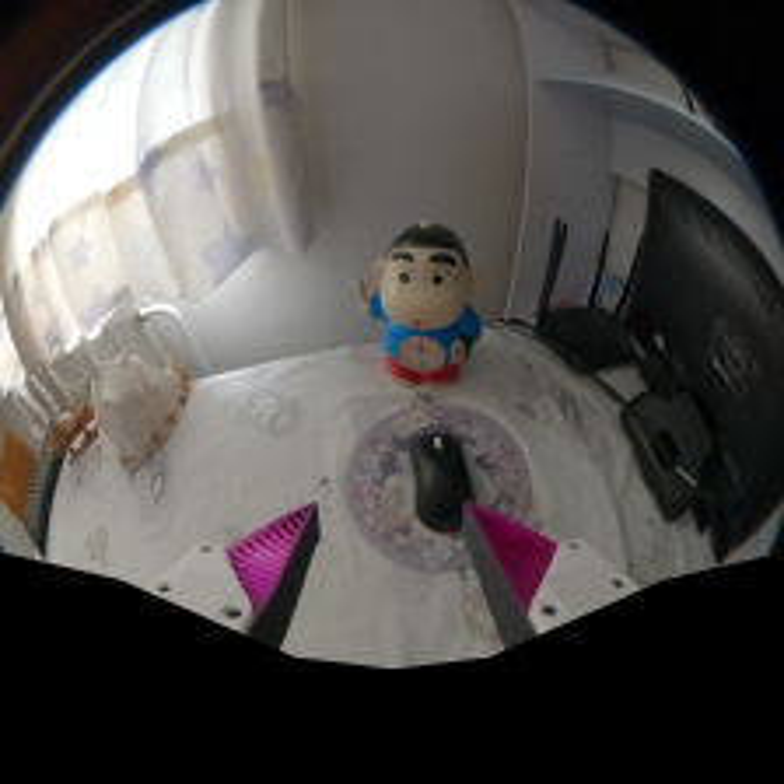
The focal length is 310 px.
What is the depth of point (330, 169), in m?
0.474
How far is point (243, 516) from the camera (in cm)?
32.5
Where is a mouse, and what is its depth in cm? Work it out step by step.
Pixel: (442, 484)
Edge pixels: (413, 484), (469, 480)
Size in pixels = √((469 − 413)² + (484 − 480)²) = 56 px
Real size ≈ 6.2 cm
Depth = focal length × real size / size in pixels = 310 × 6.2 / 56 = 34.3 cm
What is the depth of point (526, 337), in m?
0.521
